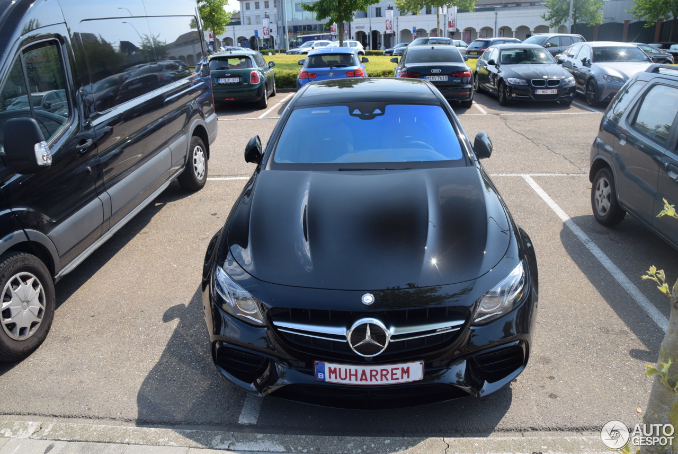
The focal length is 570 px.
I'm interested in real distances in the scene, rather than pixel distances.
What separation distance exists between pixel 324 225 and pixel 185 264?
227 cm

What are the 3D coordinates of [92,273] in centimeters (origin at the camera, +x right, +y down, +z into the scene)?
(-218, 42, 504)

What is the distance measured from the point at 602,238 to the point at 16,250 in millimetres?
5068

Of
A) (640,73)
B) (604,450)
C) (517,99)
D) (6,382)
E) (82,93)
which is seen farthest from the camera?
(517,99)

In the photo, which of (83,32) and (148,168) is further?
(148,168)

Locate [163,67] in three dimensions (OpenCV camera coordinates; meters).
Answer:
(-1.95, -1.77, 6.30)

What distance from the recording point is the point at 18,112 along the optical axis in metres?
3.85

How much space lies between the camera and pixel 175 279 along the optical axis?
4.88 meters

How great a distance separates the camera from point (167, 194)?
24.0 ft

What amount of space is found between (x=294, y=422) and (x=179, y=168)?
437 cm

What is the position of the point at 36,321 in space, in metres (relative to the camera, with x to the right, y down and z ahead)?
(-2.04, 0.64, 3.82)

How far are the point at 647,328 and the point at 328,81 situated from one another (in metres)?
3.50

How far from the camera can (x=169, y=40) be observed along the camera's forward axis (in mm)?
6602

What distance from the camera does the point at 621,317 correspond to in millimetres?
4102

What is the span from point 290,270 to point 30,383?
73.3 inches

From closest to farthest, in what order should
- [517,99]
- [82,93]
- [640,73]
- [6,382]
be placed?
[6,382]
[82,93]
[640,73]
[517,99]

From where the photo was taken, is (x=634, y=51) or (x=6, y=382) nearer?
(x=6, y=382)

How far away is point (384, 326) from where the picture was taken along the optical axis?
276 cm

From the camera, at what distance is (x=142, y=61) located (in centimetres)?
575

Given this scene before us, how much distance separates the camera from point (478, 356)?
2.88 m

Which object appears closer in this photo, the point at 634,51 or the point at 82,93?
the point at 82,93

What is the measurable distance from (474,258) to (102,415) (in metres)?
2.24

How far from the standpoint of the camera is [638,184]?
197 inches
